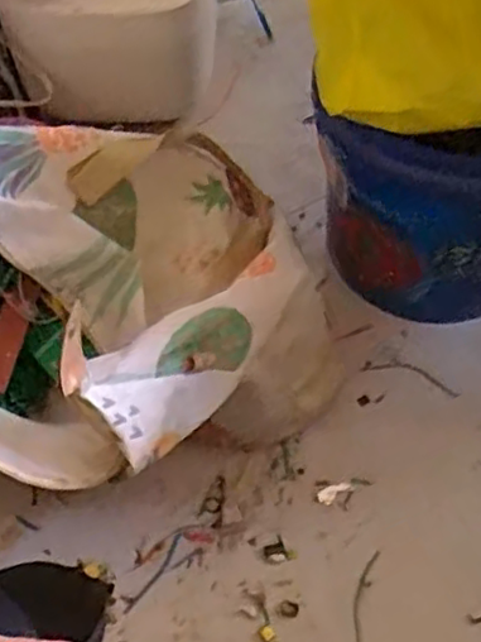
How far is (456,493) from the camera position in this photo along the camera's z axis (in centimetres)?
72.2

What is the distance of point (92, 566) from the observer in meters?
0.700

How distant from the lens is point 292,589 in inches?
27.18

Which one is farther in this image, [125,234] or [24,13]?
[24,13]

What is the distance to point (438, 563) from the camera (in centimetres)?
69.5

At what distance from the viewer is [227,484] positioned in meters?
0.739

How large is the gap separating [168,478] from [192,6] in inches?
19.01

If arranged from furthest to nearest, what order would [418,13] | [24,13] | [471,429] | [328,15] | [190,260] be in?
[24,13] > [471,429] > [190,260] > [328,15] > [418,13]

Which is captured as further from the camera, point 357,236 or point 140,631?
point 357,236

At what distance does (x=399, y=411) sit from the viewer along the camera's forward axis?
0.772 metres

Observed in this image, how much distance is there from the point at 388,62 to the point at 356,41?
30mm

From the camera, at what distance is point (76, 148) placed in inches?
25.09

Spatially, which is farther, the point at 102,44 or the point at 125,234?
the point at 102,44

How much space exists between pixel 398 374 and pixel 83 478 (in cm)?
36.0

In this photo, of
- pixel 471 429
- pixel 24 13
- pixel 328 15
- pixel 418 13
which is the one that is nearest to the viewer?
pixel 418 13

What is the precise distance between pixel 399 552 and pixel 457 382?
0.589ft

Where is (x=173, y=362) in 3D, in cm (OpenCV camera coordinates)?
(-4.6, 2.8, 54.6)

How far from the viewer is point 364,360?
814mm

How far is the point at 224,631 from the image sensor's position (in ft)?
2.213

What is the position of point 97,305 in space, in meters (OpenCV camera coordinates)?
(-0.118, -0.013, 0.656)

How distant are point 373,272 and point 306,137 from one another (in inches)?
9.34

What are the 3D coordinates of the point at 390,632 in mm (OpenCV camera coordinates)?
(124, 256, 671)

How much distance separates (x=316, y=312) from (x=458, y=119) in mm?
192
